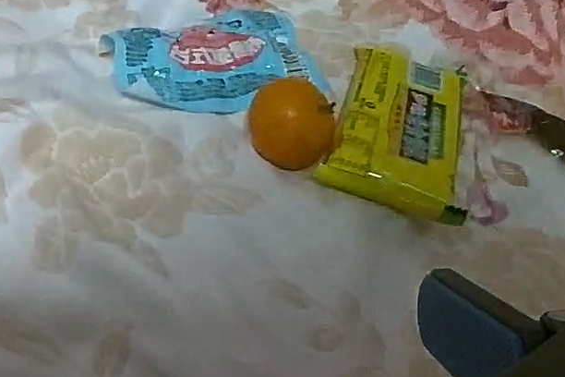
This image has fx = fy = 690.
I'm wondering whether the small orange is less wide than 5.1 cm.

yes

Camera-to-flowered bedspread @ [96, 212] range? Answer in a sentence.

The z-distance from the camera to the flowered bedspread is 23.1 cm.

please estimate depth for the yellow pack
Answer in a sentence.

The yellow pack lies at roughly 27.2 cm from the camera.

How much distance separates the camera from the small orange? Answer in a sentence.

The small orange appears at a camera distance of 25.8 cm.

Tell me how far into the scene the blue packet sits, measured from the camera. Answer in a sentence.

In this image, the depth of the blue packet is roughly 29.3 cm.

